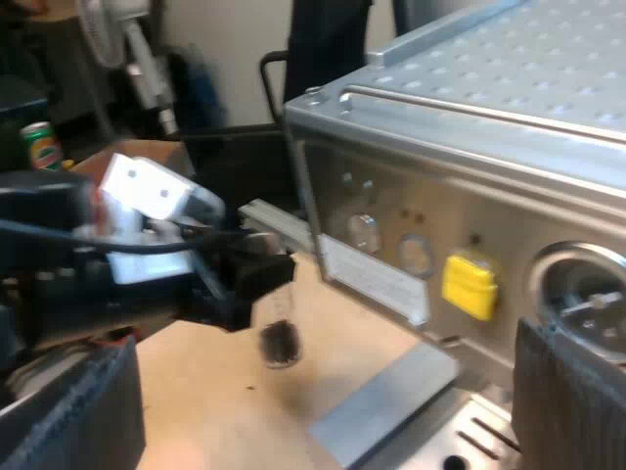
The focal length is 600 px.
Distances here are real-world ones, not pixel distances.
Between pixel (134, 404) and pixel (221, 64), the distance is 2.3 meters.
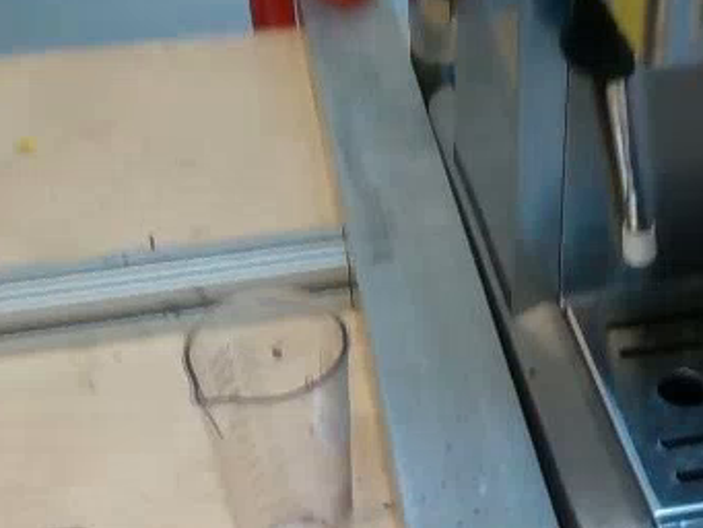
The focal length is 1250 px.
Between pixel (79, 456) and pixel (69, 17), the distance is 0.8 meters.
